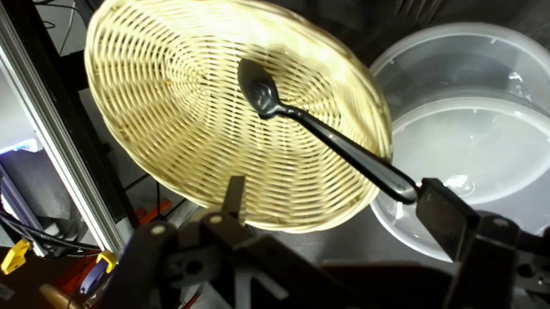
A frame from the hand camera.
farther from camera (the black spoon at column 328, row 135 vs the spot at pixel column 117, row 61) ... spot at pixel column 117, row 61
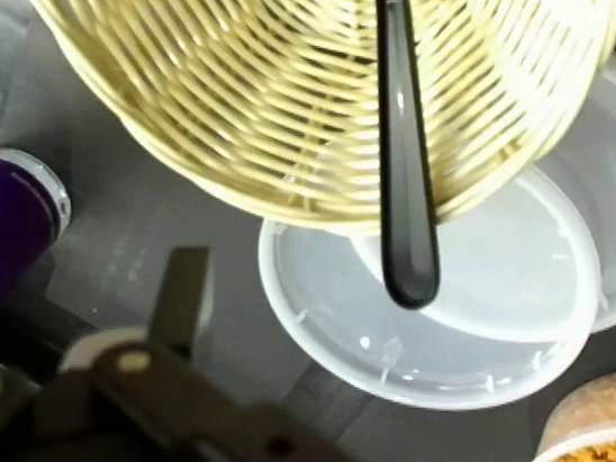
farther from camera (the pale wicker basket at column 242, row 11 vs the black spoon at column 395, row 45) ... pale wicker basket
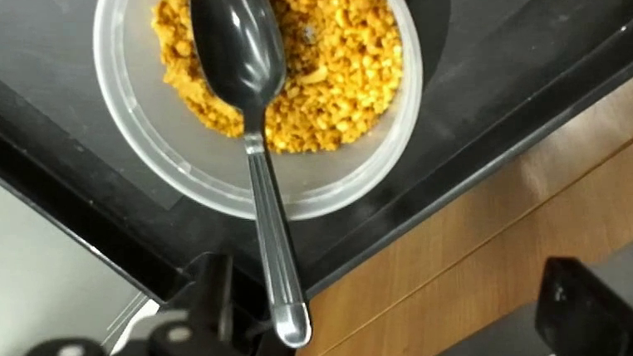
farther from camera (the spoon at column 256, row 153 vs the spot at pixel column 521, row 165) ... spot at pixel column 521, row 165
